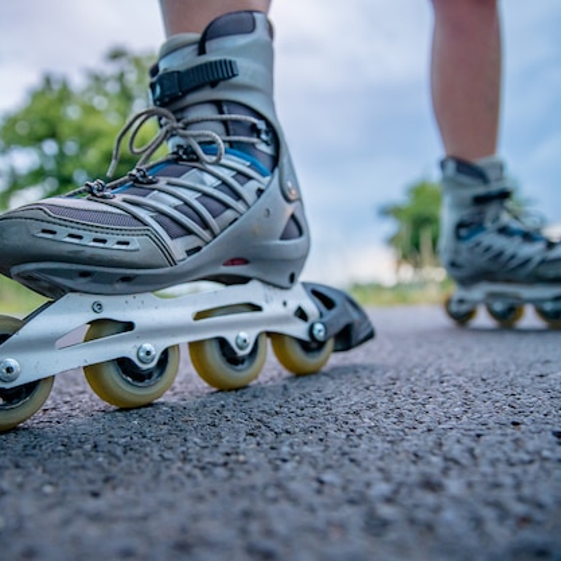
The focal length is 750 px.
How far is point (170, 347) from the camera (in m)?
0.60
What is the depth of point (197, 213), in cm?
61.7
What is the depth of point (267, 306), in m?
0.67
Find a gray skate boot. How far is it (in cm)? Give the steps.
Pixel: (180, 190)
Edge pixels: (46, 295), (272, 104)
Span in the image = sqrt((272 - 46)**2 + (295 - 104)**2) = 296 px
True span ~ 25.5 cm
Depth = focal length * true span / span in the image = 750 * 25.5 / 296 = 64.6 cm
